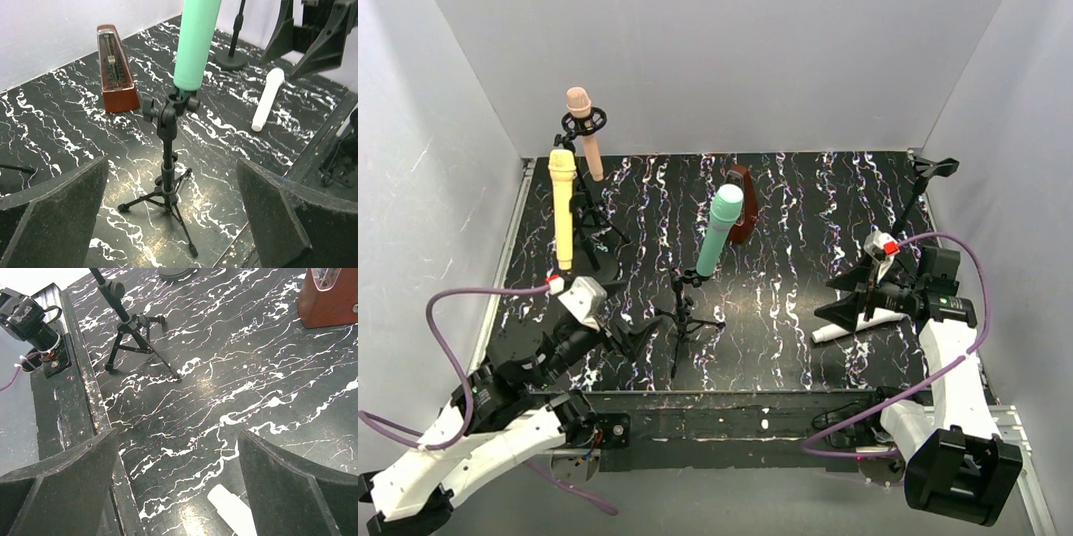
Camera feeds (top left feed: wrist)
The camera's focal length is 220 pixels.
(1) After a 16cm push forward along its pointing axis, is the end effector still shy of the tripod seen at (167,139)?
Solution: No.
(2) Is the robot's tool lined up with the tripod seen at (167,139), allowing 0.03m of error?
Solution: No.
